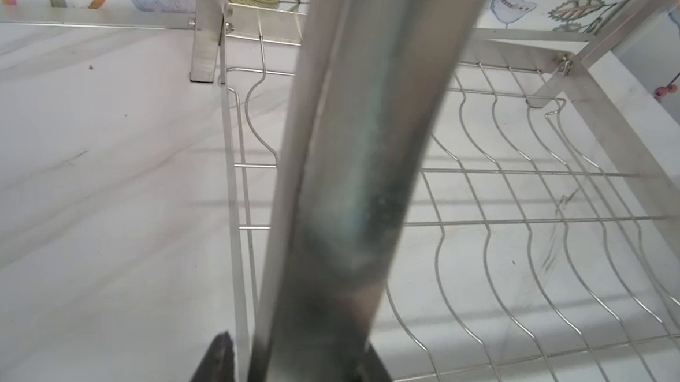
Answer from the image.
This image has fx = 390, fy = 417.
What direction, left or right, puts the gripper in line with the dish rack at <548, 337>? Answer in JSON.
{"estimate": "right"}
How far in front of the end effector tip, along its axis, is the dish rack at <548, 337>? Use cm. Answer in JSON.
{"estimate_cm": 13.0}
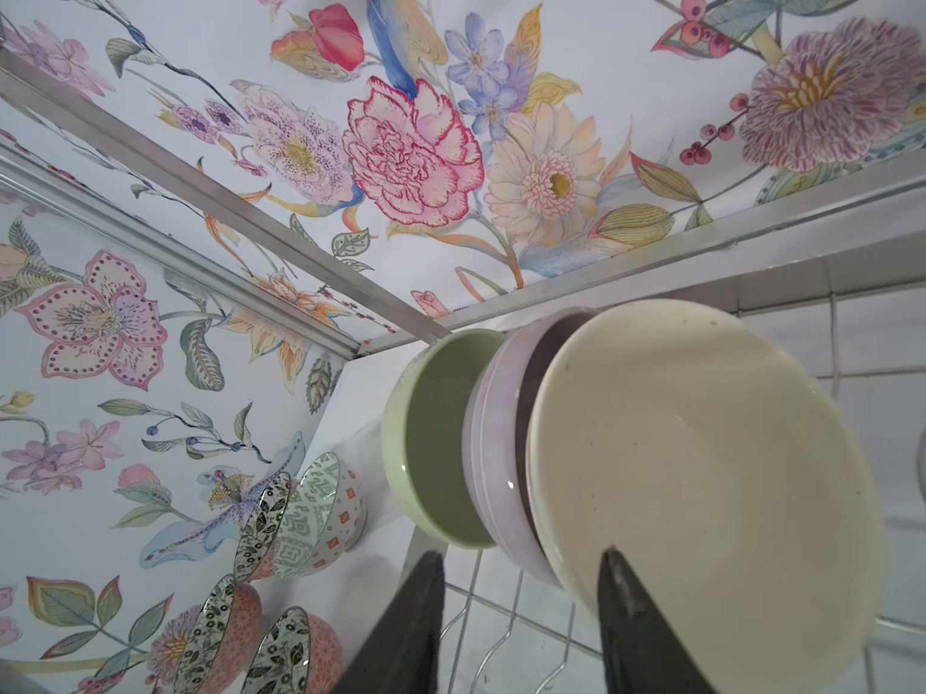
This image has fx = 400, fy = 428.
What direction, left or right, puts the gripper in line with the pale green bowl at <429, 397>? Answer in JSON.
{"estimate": "left"}
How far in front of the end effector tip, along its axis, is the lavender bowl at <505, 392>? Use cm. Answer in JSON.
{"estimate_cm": 6.5}
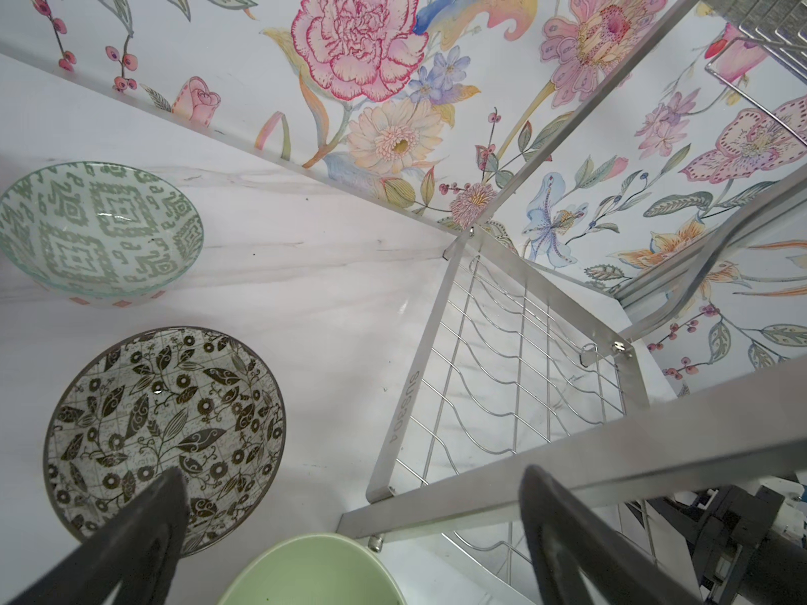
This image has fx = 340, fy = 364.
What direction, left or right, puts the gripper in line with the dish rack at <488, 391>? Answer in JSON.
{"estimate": "right"}
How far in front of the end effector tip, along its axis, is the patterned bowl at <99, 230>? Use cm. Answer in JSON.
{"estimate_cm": 20.8}
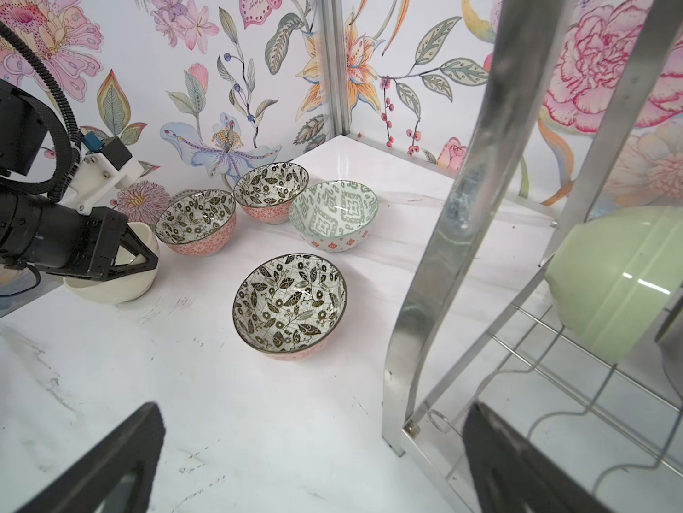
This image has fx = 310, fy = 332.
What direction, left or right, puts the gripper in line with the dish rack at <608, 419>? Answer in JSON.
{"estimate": "right"}
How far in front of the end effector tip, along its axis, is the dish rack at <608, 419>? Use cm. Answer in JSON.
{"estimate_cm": 9.6}
